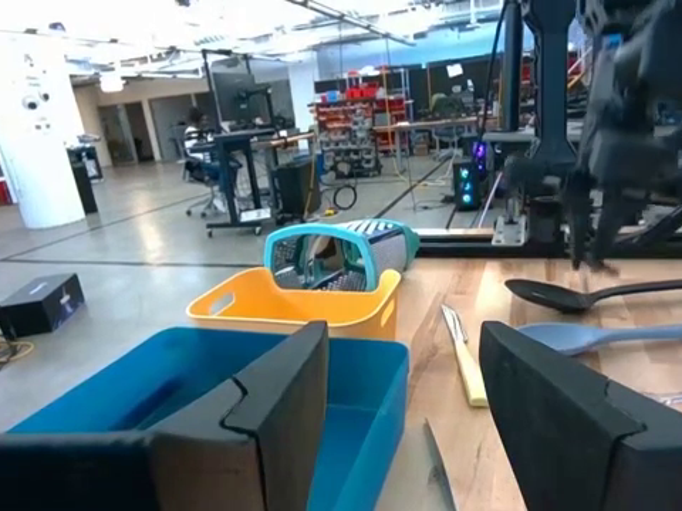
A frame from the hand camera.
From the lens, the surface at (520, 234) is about 623 millimetres away.
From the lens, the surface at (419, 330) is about 451 millimetres away.
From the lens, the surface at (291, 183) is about 3668 millimetres away.
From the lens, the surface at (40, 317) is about 2611 millimetres away.
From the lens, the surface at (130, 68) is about 4889 millimetres away.
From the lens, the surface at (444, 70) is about 4347 millimetres away.
